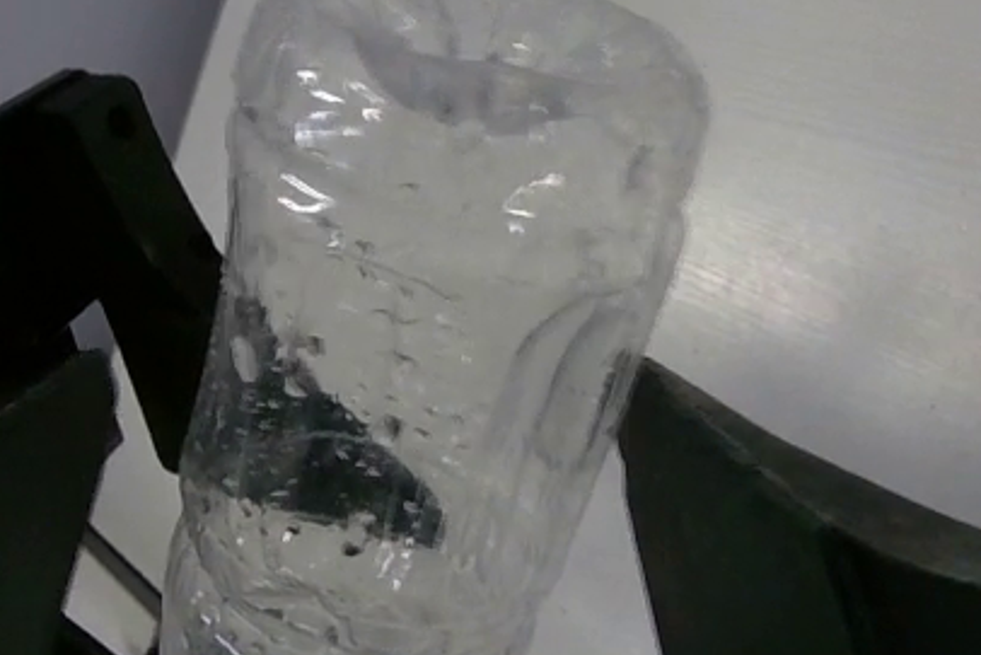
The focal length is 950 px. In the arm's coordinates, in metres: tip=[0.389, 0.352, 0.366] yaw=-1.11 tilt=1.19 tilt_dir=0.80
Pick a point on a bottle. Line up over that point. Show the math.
Bottle: at (414, 322)
Going straight down, the gripper lands at: (884, 422)
Gap right in the image ≈ 0.024 m (measured parallel to the ground, though from here the point appears left of the landing spot)
Gap up in the image ≈ 0.005 m
Image right, in the arm's axes = (cos(yaw), sin(yaw)) = (cos(-1.11), sin(-1.11)) = (0.445, -0.896)
Image up, in the arm's axes = (-sin(yaw), cos(yaw)) = (0.896, 0.445)
Move = gap right · image right + gap up · image up = 0.024 · (0.445, -0.896) + 0.005 · (0.896, 0.445) = (0.015, -0.019) m
Target = tip + move = (0.389, 0.352) + (0.015, -0.019) = (0.404, 0.333) m
Length of the move = √(0.015² + (-0.019)²) = 0.024 m
Already lined up (within 0.02 m)? 0.024 ≥ 0.02, so no
